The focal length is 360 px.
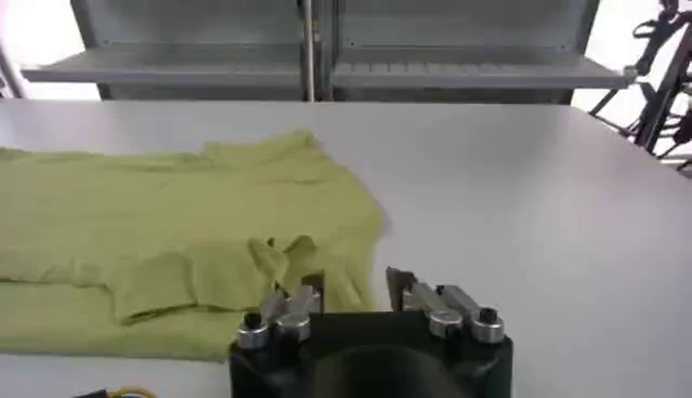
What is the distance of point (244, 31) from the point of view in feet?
4.540

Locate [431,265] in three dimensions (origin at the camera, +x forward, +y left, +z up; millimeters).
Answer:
(317, -72, -53)

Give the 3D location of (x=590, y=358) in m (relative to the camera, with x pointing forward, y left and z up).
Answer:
(0.243, -0.165, -0.104)

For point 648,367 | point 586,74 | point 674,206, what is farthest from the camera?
point 586,74

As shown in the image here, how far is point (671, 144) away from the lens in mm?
1420

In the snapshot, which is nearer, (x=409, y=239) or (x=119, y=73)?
(x=409, y=239)

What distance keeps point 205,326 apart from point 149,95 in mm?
1548

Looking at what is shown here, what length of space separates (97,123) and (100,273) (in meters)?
0.406

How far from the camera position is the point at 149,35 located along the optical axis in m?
1.404

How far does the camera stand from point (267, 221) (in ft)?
1.202

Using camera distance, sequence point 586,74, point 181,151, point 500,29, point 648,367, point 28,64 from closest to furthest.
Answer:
point 648,367
point 181,151
point 586,74
point 500,29
point 28,64

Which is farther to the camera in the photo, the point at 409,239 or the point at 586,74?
the point at 586,74

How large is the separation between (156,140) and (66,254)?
0.262 meters

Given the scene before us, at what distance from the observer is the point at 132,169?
18.00 inches

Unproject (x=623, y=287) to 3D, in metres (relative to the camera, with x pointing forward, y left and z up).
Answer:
(0.298, -0.230, -0.068)

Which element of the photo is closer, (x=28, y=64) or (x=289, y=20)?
(x=289, y=20)

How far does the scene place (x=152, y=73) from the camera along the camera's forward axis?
1.118 meters

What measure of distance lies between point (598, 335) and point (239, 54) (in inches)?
53.14

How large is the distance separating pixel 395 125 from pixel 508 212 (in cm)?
26.2

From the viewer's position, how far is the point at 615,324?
0.266 meters

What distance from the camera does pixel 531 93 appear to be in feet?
4.673

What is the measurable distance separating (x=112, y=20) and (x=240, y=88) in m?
0.545

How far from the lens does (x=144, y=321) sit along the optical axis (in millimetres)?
254
